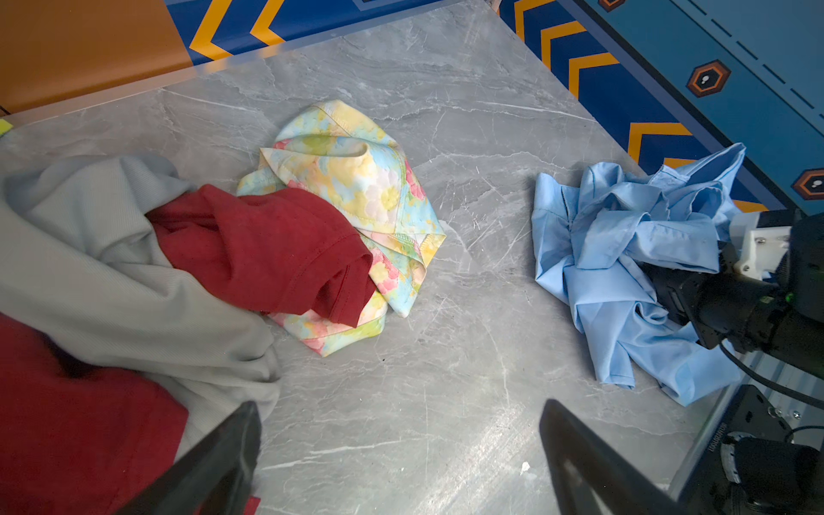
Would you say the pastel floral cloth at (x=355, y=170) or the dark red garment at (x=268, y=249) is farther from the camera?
The pastel floral cloth
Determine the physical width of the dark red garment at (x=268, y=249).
8.4 centimetres
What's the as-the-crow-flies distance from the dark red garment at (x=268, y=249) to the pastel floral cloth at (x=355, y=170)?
9.6 centimetres
